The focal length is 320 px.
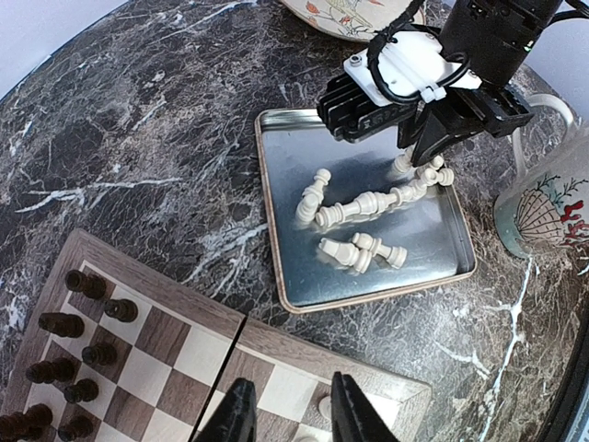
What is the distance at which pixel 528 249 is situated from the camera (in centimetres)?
23.2

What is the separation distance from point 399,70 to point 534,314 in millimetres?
269

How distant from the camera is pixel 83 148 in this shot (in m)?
0.247

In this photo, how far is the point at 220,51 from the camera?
0.300 metres

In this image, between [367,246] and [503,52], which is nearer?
[503,52]

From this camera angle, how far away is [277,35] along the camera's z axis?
0.316 meters

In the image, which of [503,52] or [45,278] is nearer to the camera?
[503,52]

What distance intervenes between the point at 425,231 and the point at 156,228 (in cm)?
22.1

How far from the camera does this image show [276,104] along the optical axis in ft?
0.923

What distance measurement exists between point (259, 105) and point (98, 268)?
0.196m

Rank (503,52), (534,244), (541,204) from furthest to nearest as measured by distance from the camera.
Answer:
(534,244) → (541,204) → (503,52)

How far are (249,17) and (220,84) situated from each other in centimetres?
12.1

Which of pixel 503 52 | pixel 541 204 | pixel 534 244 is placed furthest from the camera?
pixel 534 244

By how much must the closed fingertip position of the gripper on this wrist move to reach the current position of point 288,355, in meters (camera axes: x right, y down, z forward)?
(-0.001, 0.030, 0.095)

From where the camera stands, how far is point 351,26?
0.323m

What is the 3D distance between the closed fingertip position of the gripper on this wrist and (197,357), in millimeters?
110

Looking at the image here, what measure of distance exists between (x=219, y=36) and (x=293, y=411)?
36.2 centimetres

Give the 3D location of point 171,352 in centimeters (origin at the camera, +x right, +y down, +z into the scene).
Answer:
(-7.3, 8.2, 18.0)

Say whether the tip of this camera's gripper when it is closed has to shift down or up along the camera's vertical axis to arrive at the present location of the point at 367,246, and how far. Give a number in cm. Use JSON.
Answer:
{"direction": "up", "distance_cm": 3.6}

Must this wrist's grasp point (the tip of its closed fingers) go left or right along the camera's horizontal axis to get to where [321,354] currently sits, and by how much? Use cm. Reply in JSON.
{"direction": "right", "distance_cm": 2.0}

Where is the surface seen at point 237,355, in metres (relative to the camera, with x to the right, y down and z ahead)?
(-0.030, 0.083, 0.184)

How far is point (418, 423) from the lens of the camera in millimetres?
178

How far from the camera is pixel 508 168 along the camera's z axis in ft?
0.953

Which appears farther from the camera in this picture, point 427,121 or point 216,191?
point 216,191

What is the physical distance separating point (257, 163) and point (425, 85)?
153mm

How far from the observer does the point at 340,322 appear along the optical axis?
0.222 meters

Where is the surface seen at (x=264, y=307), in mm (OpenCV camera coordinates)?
(-16, 61, 221)
